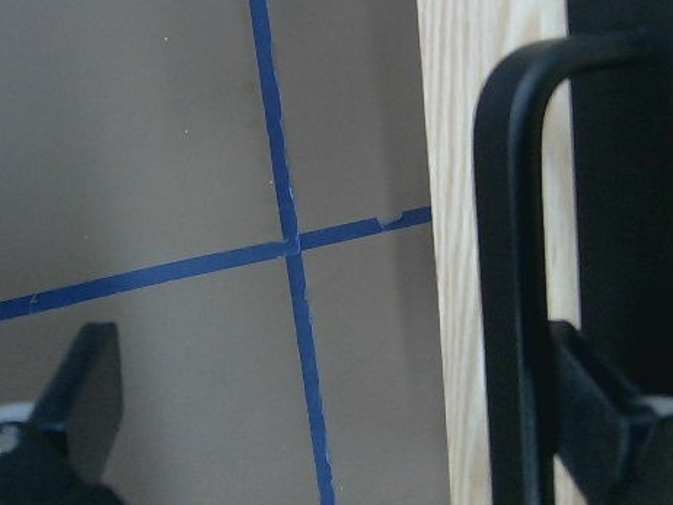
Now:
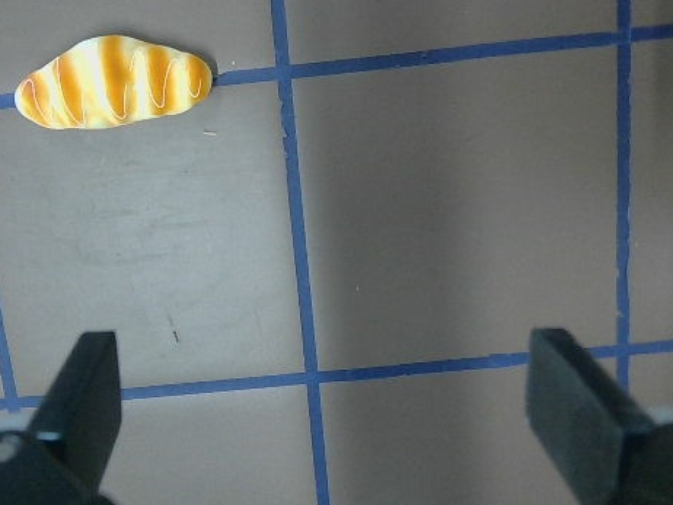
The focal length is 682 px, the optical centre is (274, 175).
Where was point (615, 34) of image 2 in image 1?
[281, 243]
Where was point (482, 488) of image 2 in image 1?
out of view
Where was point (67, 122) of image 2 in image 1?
out of view
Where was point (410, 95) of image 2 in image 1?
[20, 357]
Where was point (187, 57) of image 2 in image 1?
out of view
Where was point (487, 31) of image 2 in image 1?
[117, 259]
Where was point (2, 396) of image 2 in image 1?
out of view
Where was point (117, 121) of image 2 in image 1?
out of view
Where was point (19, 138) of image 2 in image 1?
out of view
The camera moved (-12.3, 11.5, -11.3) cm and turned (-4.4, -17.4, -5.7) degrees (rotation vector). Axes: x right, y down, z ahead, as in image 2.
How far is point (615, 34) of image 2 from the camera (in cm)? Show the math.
Match in image 1: (281, 243)
Lens distortion: small
With the camera's turn undone = (281, 243) rotated by (4.4, 17.4, 5.7) degrees = (490, 203)
Disparity in y = 203 - 34 = 169 px
Pixels from centre = 203 - 175 = 28 px
Depth = (focal length · move down - pixels from centre · move ahead) / disparity = (682 · 11.5 - 28 · (-11.3)) / 169 = (7843 - (-316.4)) / 169 = 8159.4 / 169 = 48.3 cm
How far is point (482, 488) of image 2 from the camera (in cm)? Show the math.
Match in image 1: out of view, so can't triangulate
Depth by eye ≈ 55.3 cm
